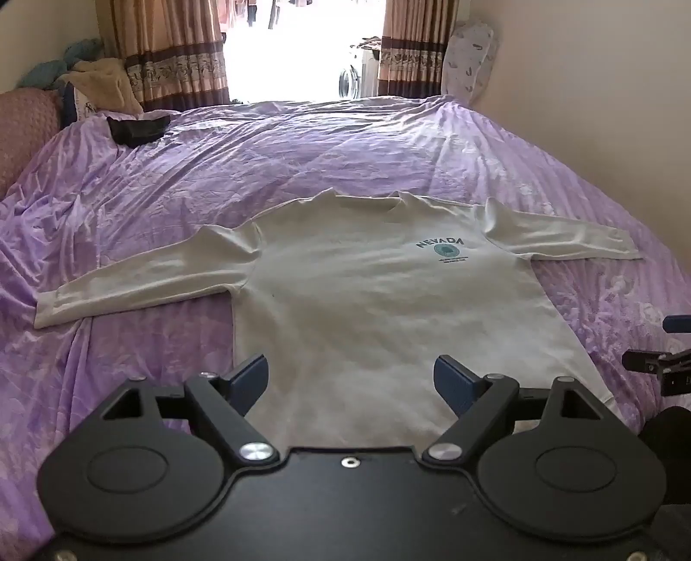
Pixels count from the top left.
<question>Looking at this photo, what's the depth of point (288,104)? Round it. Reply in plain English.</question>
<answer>The z-distance from the camera to point (288,104) is 1.31 m.</answer>
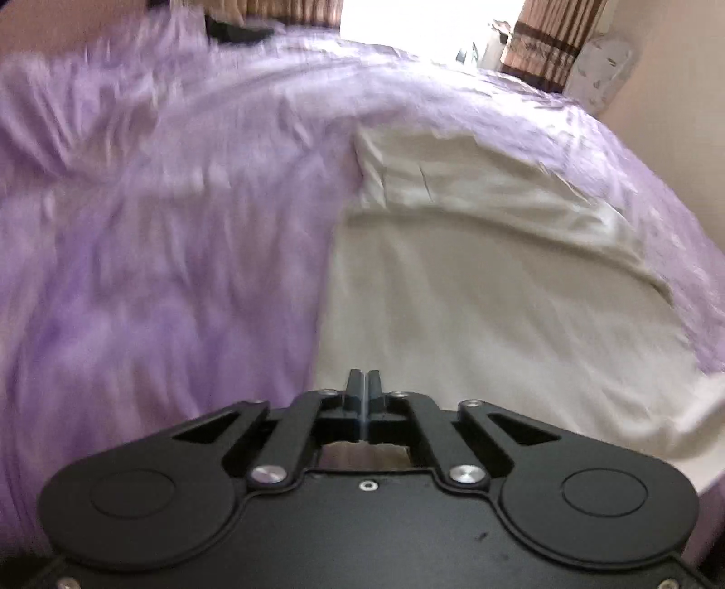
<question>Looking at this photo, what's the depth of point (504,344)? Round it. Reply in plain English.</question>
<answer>The z-distance from the camera to point (504,344) is 0.29 m.</answer>
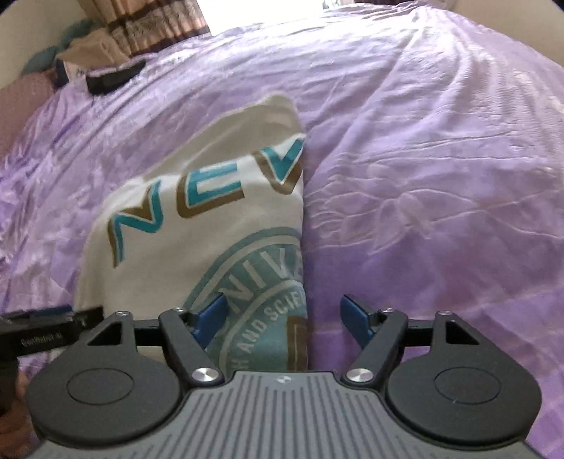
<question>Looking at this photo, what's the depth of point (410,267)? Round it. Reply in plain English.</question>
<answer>The z-distance from the camera to point (410,267) is 0.16 m.</answer>
